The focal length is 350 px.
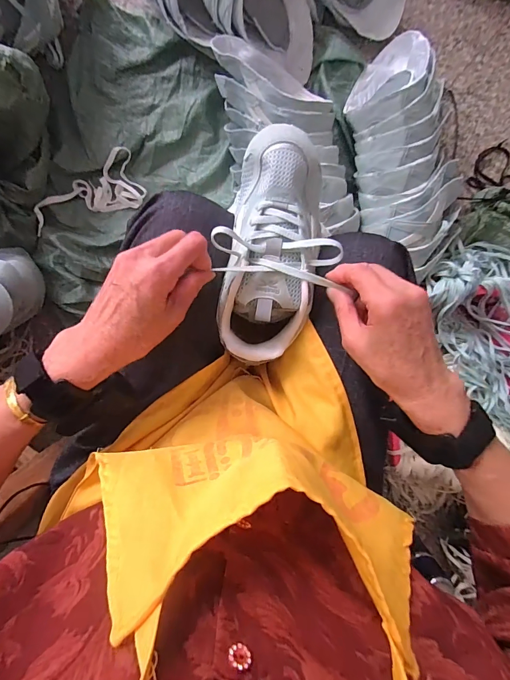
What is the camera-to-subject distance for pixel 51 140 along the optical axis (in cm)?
69.5

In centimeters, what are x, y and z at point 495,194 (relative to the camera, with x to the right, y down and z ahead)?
(51.9, -31.4, 75.4)

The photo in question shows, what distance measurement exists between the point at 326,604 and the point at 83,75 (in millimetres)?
954

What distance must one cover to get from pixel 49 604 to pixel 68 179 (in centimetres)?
77.6

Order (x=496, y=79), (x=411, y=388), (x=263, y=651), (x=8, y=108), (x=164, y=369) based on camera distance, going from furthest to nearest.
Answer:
(x=496, y=79)
(x=8, y=108)
(x=164, y=369)
(x=411, y=388)
(x=263, y=651)

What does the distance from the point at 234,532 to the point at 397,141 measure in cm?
67.2

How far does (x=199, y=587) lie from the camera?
0.201 meters

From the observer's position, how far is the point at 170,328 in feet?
1.019

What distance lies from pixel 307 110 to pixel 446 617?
70.3 centimetres

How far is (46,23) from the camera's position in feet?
2.174

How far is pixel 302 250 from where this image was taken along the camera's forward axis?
13.95 inches

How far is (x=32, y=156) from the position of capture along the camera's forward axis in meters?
0.681

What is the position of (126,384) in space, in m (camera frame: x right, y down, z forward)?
(-0.123, 0.042, 0.335)

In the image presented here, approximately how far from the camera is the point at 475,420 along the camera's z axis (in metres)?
0.292

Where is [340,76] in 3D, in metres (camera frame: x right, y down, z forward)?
(0.177, -0.544, 0.721)

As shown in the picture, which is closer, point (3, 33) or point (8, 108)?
point (8, 108)

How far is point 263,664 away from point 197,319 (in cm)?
28.3

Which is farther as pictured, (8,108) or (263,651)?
(8,108)

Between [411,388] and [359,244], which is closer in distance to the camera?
[411,388]

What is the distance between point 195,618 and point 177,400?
203 millimetres

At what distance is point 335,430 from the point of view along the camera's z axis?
36.1cm

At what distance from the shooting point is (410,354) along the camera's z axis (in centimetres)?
28.8

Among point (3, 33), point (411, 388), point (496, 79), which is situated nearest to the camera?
point (411, 388)
